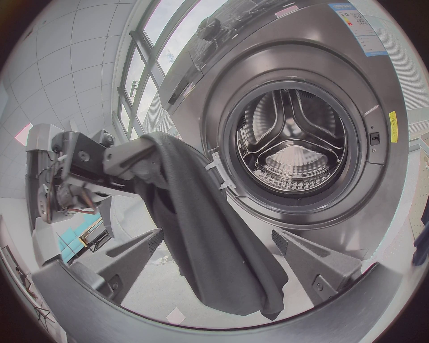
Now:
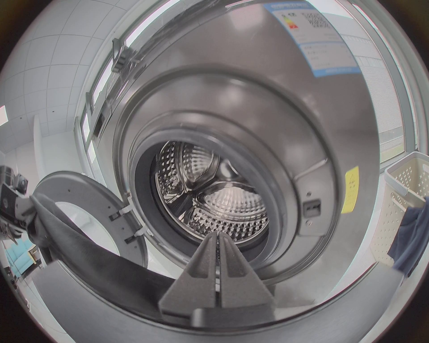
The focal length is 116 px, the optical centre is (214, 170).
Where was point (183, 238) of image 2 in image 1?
[261, 189]
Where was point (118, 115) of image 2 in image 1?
[210, 76]
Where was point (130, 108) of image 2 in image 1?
[228, 68]
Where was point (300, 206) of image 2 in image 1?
[368, 136]
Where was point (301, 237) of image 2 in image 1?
[369, 164]
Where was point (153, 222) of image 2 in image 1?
[238, 173]
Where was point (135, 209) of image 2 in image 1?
[220, 164]
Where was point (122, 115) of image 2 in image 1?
[217, 75]
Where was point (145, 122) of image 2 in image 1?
[247, 78]
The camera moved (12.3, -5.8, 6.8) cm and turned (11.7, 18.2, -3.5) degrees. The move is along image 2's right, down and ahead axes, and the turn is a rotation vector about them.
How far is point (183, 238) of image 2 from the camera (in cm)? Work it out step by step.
Match in image 1: (261, 189)
Lens distortion: too large to triangulate
Depth ≈ 31.3 cm
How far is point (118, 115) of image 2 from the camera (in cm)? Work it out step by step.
Match in image 1: (210, 76)
Lens distortion: too large to triangulate
Depth ≈ 17.8 cm
